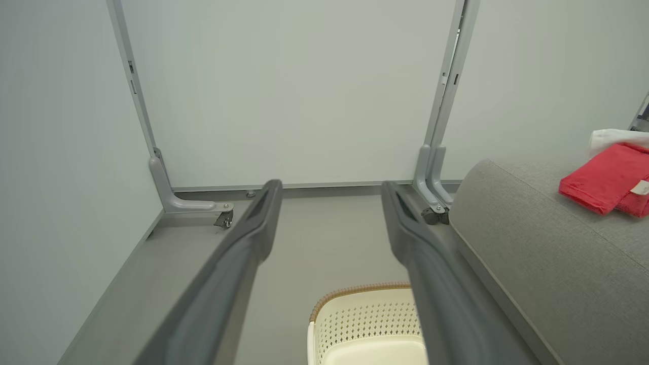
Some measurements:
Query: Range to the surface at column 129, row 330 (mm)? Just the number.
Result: 545
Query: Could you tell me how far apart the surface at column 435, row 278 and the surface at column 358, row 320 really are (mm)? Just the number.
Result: 526
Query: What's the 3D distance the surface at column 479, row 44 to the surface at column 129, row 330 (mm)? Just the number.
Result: 1273
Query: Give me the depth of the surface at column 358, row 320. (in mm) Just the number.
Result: 511
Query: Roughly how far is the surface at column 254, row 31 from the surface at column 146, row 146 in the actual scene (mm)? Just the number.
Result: 452
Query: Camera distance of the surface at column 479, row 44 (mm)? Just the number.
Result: 808
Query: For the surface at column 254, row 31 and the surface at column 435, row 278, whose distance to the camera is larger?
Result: surface at column 254, row 31
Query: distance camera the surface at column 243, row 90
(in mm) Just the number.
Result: 779
